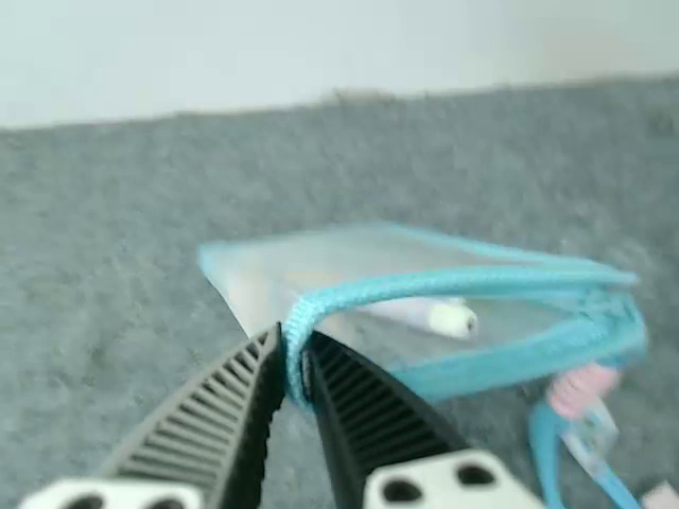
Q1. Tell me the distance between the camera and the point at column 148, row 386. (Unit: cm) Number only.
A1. 27.0

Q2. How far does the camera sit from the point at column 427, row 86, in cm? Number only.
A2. 48.0

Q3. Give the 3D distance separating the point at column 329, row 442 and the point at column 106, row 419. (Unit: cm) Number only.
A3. 20.8

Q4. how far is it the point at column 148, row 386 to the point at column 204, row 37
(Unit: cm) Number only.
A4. 30.5

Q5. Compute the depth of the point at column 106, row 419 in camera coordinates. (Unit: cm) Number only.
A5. 25.7

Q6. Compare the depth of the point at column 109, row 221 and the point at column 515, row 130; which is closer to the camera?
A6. point at column 109, row 221

